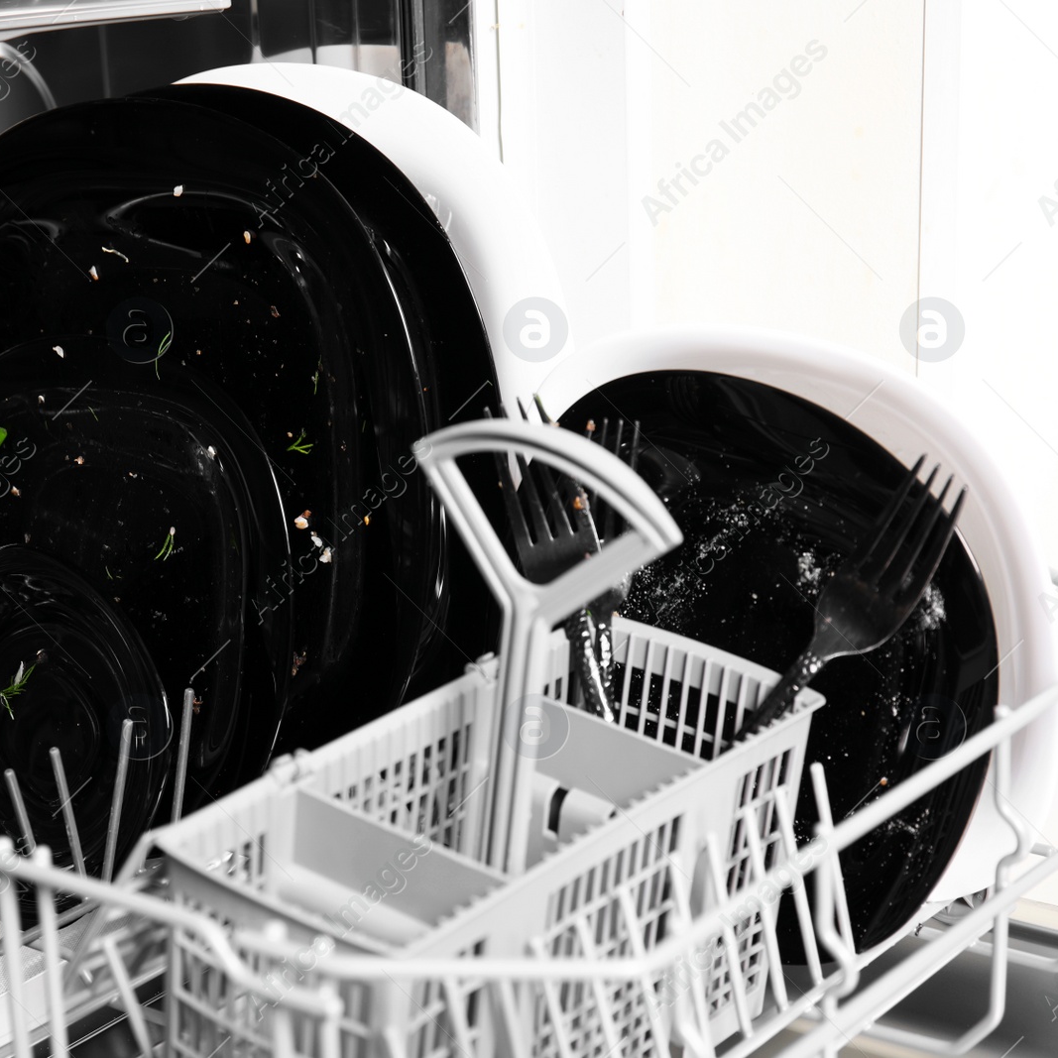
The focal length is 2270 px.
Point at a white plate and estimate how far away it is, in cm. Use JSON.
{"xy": [905, 438], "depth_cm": 80.8}
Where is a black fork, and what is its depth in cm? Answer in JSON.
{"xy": [872, 586], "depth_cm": 77.2}
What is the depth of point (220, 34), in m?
1.076
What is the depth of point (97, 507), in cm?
91.1
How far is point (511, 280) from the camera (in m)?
0.917
